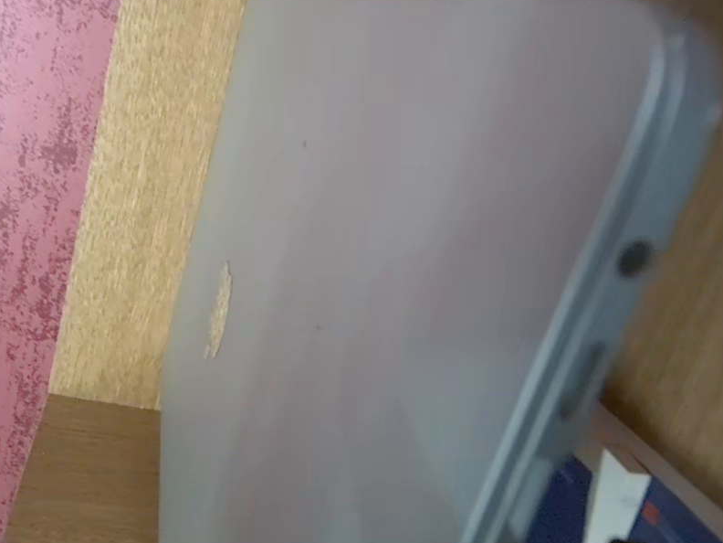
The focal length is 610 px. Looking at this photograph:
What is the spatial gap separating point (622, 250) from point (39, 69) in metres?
0.420

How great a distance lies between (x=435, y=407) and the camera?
0.082m

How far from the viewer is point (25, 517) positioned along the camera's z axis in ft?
0.923

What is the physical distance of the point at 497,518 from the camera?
7.0 cm

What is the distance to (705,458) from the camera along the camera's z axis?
0.752ft

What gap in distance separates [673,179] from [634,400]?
22.2 centimetres

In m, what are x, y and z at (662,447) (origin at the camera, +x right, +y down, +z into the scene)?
(0.110, 0.060, 0.245)

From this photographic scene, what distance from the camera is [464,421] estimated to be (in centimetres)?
7.5

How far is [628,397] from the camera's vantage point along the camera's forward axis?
10.35 inches

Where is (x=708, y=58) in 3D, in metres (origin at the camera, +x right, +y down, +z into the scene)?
(0.031, -0.018, 0.058)

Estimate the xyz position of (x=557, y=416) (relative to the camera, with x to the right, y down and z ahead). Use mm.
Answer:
(20, 13, 66)

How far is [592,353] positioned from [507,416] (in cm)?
1.1

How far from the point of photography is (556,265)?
6.5 cm

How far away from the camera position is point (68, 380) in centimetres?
36.1

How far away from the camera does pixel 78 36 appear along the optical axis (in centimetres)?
38.2
